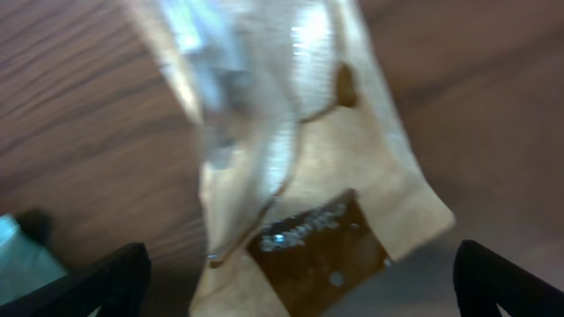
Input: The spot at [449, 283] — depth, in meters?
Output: approx. 0.256 meters
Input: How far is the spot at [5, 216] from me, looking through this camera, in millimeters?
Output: approx. 158 millimeters
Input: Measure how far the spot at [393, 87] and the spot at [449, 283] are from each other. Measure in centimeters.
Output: approx. 20.5 centimeters
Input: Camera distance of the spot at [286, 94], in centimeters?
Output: approx. 11.8 centimeters
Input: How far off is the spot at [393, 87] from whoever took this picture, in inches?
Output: approx. 6.0 inches
